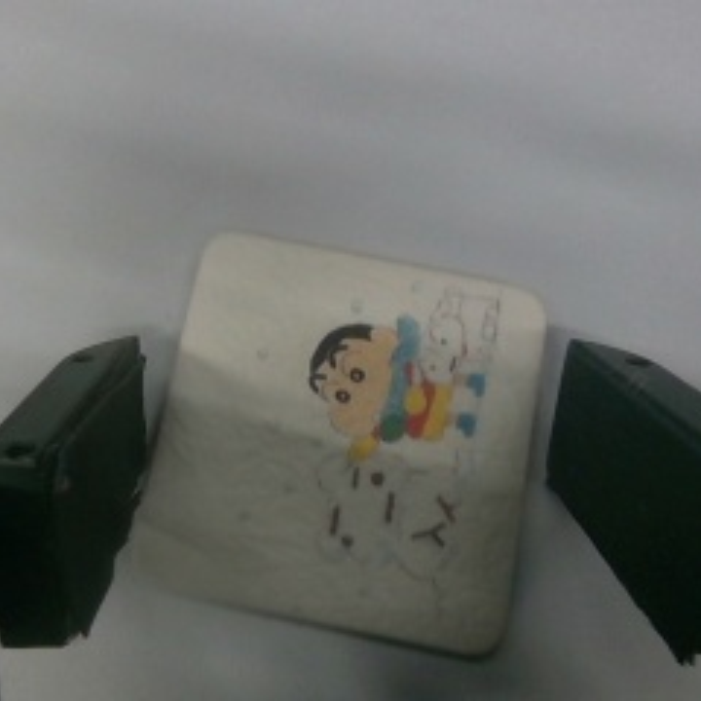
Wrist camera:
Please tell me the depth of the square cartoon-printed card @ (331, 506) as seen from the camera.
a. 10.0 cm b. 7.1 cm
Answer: a
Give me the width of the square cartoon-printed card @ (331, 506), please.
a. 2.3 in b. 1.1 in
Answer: a
